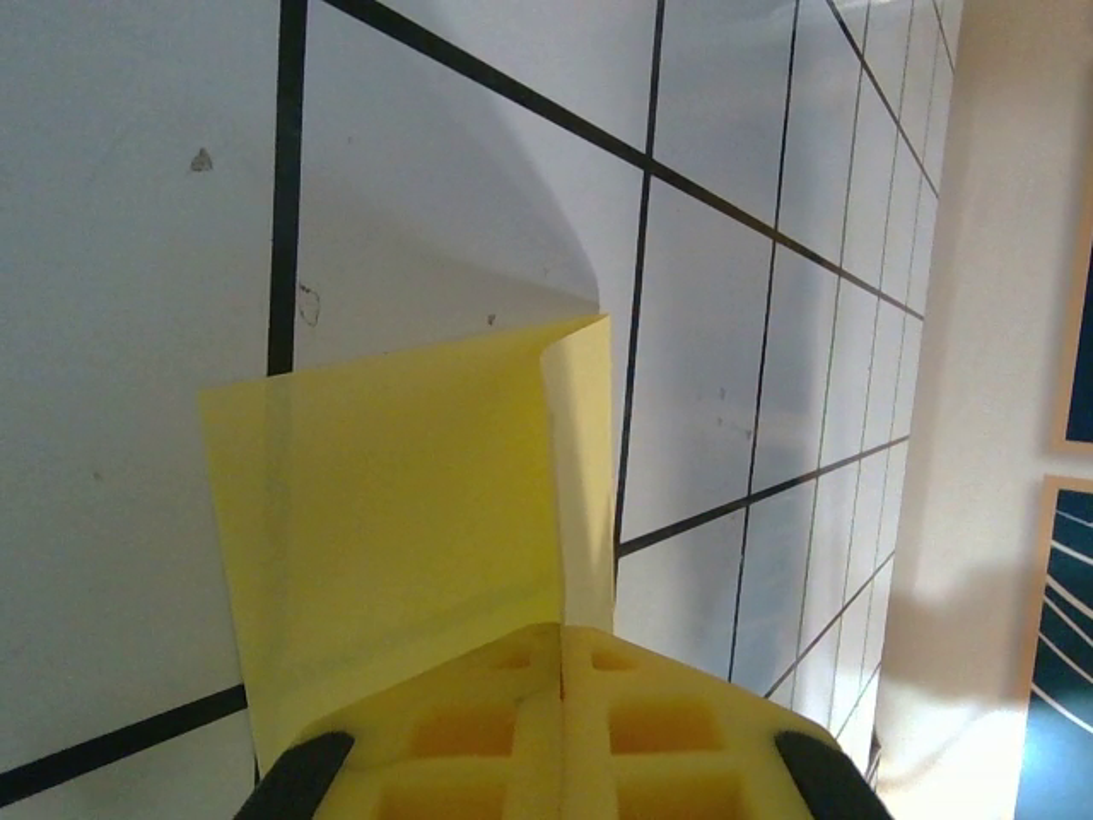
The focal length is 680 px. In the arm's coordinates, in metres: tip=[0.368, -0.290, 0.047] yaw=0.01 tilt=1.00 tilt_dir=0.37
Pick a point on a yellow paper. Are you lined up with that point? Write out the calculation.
Yellow paper: at (403, 494)
Spot straight below the gripper: (381, 598)
Offset right in the picture ≈ 0.006 m
Offset up in the picture ≈ 0.017 m
Picture right, in the arm's axes = (cos(yaw), sin(yaw)) = (cos(0.01), sin(0.01)) = (1.000, 0.010)
Picture up, in the arm's axes = (-sin(yaw), cos(yaw)) = (-0.010, 1.000)
Move = offset right * picture right + offset up * picture up = 0.006 * (1.000, 0.010) + 0.017 * (-0.010, 1.000) = (0.006, 0.017) m
New position = tip + move = (0.368, -0.290) + (0.006, 0.017) = (0.374, -0.273) m
Distance to move = sqrt(0.006^2 + 0.017^2) = 0.018 m
Lined up (within 0.02 m)? 0.018 < 0.02, so yes
